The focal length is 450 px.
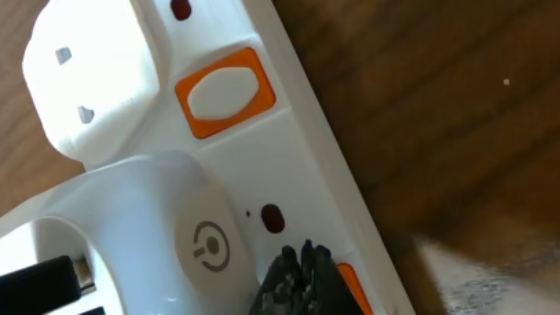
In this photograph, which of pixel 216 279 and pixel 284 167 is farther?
pixel 284 167

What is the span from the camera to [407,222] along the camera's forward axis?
4.43 inches

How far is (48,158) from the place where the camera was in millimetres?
177

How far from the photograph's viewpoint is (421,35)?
10.4 cm

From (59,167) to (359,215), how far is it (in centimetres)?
12.3

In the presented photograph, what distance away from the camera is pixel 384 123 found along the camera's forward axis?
0.366ft

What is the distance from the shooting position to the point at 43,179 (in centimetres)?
18.0

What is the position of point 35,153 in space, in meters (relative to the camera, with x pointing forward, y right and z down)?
(0.181, -0.099, -0.002)

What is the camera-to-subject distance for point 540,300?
0.10 meters

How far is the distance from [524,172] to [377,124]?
35mm

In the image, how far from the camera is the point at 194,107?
10.6 cm

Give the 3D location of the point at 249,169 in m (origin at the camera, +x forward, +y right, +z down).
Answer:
(0.104, -0.007, 0.003)

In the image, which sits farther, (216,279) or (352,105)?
(352,105)

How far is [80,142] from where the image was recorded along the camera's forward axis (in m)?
0.12

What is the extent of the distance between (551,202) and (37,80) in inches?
5.29

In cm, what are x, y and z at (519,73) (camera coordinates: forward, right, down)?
(9.6, 5.2, -1.8)

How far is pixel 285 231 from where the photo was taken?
10.3cm

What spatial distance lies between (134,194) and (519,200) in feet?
0.27

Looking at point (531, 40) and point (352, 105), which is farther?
point (352, 105)

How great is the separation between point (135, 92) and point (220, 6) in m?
0.03
